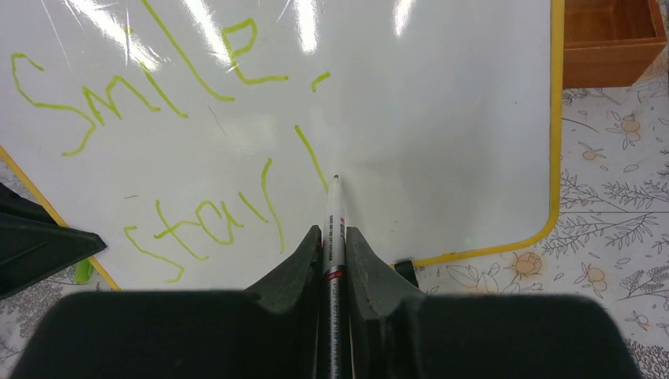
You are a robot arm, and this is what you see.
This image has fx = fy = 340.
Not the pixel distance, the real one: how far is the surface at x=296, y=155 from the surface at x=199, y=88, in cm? My estimate is 7 cm.
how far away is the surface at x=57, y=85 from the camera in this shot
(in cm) Depth: 20 cm.
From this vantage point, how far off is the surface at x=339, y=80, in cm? It's 19 cm away.
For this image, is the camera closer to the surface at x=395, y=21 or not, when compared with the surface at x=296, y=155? Yes
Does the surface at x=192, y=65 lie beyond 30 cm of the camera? No
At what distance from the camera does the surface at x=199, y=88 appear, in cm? 20 cm or so.
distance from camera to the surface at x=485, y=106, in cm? Estimated at 20 cm.
